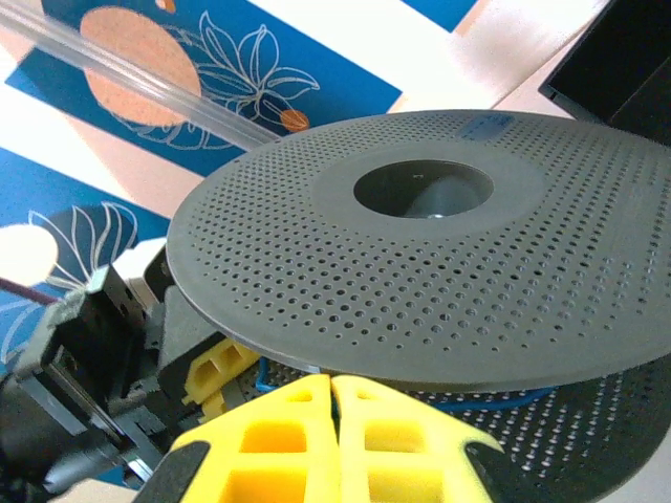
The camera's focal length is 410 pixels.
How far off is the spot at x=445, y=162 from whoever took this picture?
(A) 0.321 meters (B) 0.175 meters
B
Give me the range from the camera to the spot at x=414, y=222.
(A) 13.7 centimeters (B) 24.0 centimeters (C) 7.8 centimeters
A
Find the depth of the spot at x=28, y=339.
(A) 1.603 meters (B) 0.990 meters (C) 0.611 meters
C
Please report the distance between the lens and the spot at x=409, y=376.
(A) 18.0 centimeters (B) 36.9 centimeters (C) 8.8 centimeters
C
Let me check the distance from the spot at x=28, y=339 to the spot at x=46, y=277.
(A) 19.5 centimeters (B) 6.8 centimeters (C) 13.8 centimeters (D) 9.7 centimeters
D
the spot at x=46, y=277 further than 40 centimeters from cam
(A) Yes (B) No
A
